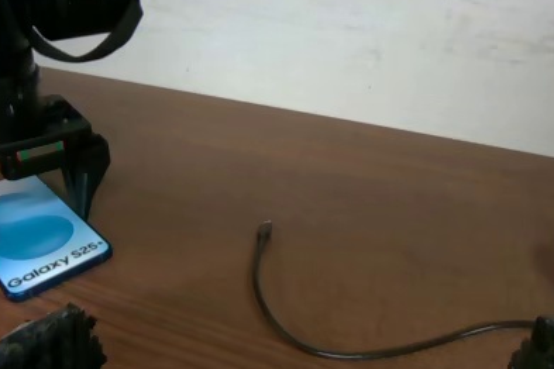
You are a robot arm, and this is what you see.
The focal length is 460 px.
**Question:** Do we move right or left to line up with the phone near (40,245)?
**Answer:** Confirmed: left.

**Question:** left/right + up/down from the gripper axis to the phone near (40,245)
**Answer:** Go 213 mm to the left and 131 mm down.

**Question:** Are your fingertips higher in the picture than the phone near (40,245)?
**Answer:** No.

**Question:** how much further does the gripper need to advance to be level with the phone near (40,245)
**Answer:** 221 mm ahead.

